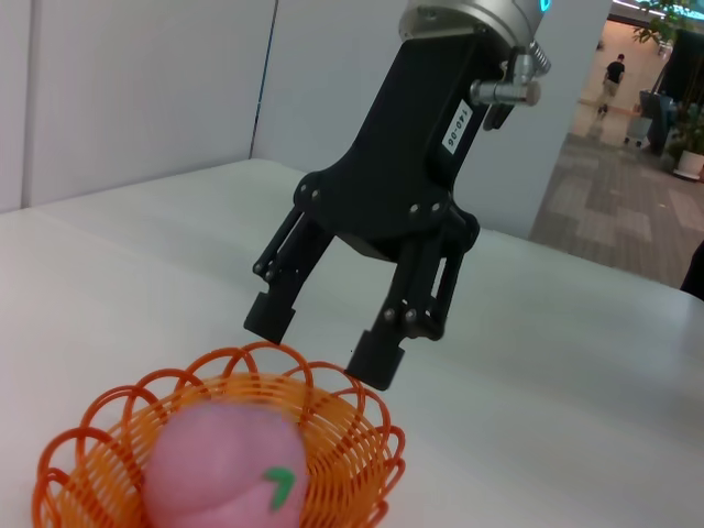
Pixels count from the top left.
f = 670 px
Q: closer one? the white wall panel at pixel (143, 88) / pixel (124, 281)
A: Pixel (124, 281)
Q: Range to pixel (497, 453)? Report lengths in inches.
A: 14.9 in
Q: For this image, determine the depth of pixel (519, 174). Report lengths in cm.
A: 80.1 cm
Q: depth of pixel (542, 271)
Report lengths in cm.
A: 70.5 cm
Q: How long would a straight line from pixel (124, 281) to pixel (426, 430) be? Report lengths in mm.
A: 236 mm
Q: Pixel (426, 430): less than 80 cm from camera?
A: Yes
